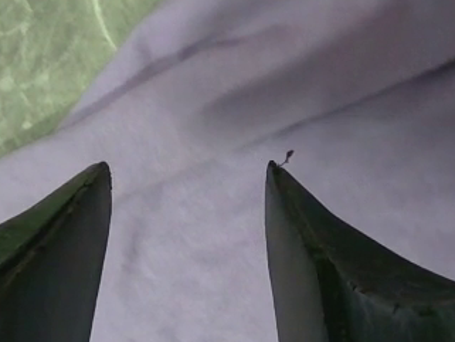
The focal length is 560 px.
Where does the lavender cloth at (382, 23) sit laterally compared with the fingertips (mm)? Answer: right 52
Determine if the end effector, advanced 70 mm along its pointing direction, would still be short of the lavender cloth. Answer: no
